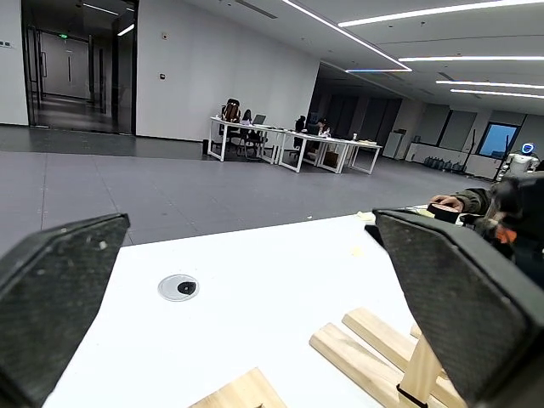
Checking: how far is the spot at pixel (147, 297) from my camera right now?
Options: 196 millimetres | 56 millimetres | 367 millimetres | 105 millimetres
367 millimetres
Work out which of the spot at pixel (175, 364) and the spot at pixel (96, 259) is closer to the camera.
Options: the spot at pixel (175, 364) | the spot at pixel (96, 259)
the spot at pixel (96, 259)
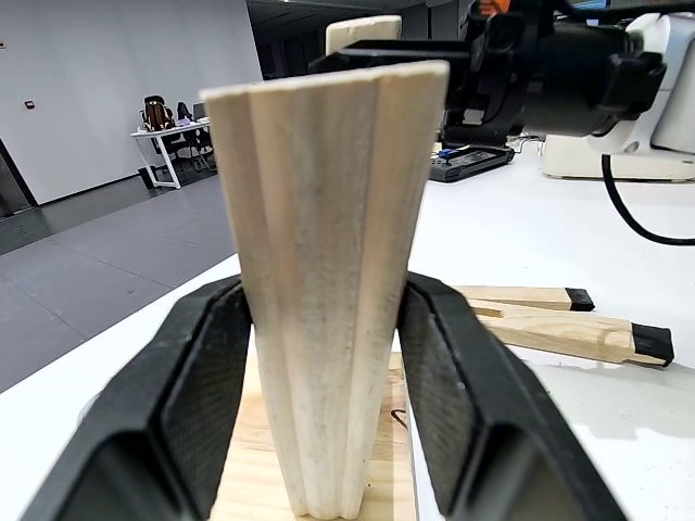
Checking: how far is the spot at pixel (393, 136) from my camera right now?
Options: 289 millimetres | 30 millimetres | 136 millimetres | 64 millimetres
64 millimetres
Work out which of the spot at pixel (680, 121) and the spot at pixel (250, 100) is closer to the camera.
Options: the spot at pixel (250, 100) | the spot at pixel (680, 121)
the spot at pixel (250, 100)
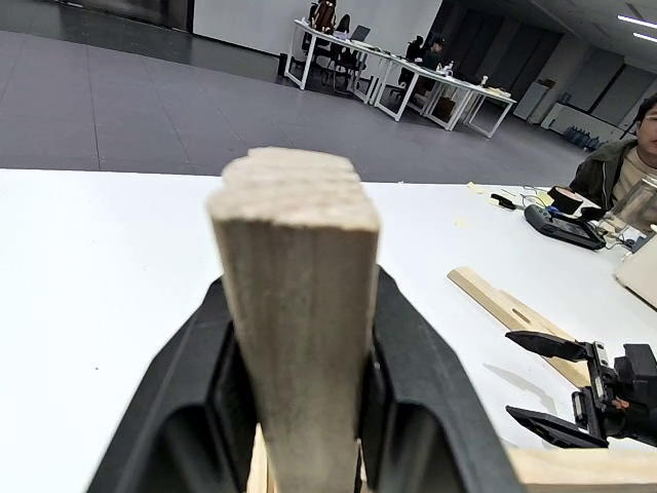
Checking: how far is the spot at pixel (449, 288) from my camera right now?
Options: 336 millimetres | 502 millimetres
502 millimetres
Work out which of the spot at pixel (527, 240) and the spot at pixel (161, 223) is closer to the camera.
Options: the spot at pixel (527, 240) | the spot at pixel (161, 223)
the spot at pixel (161, 223)
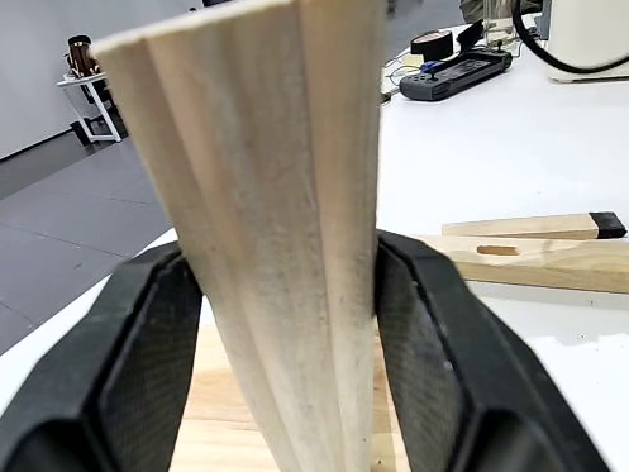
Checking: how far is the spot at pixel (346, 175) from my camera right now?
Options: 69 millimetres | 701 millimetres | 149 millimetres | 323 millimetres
69 millimetres
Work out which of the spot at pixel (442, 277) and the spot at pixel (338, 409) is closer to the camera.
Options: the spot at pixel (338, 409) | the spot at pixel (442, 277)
the spot at pixel (442, 277)
